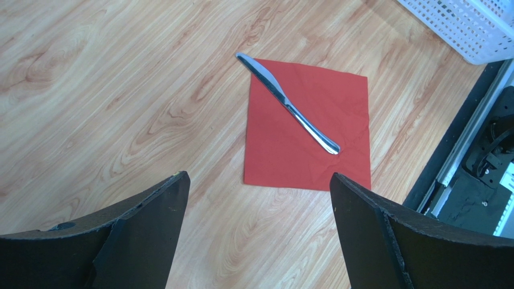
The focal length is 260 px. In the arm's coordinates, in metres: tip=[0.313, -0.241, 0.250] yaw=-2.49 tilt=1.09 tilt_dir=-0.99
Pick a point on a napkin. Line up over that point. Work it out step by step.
Napkin: at (284, 150)
Where the gripper would land: (238, 193)
Gap right in the image ≈ 0.068 m
Gap up in the image ≈ 0.066 m
Image right, in the arm's axes = (cos(yaw), sin(yaw)) = (cos(-2.49), sin(-2.49)) = (-0.795, -0.606)
Image up, in the arm's axes = (-sin(yaw), cos(yaw)) = (0.606, -0.795)
Move = gap right × image right + gap up × image up = 0.068 × (-0.795, -0.606) + 0.066 × (0.606, -0.795) = (-0.014, -0.094) m
Goal = tip + move = (0.313, -0.241) + (-0.014, -0.094) = (0.299, -0.335) m
Distance to move = √((-0.014)² + (-0.094)²) = 0.095 m
Lined up to begin with (within 0.02 m)? 0.095 ≥ 0.02, so no
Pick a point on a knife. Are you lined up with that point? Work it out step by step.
Knife: at (289, 105)
Where the gripper would land: (238, 193)
Gap right in the image ≈ 0.078 m
Gap up in the image ≈ 0.138 m
Image right, in the arm's axes = (cos(yaw), sin(yaw)) = (cos(-2.49), sin(-2.49)) = (-0.795, -0.606)
Image up, in the arm's axes = (-sin(yaw), cos(yaw)) = (0.606, -0.795)
Move = gap right × image right + gap up × image up = 0.078 × (-0.795, -0.606) + 0.138 × (0.606, -0.795) = (0.022, -0.157) m
Goal = tip + move = (0.313, -0.241) + (0.022, -0.157) = (0.335, -0.398) m
Distance to move = √(0.022² + (-0.157)²) = 0.159 m
Lined up (within 0.02 m)? 0.159 ≥ 0.02, so no
